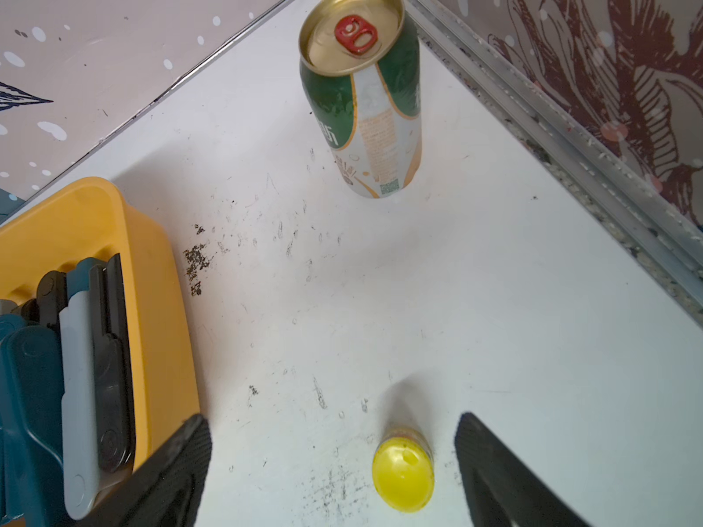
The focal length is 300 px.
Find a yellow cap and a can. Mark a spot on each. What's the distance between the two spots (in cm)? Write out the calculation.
Yellow cap: pixel (403, 471), depth ≈ 16.0 cm
Can: pixel (359, 45), depth ≈ 14.4 cm
Gap across the image ≈ 20.5 cm
Depth gap = 16.0 - 14.4 = 1.6 cm
Distance = sqrt(gap across the image^2 + depth gap^2) = sqrt(20.5^2 + 1.6^2) = 20.6 cm
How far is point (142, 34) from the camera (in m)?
0.344
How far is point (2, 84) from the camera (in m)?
0.325
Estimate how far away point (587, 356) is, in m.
0.179
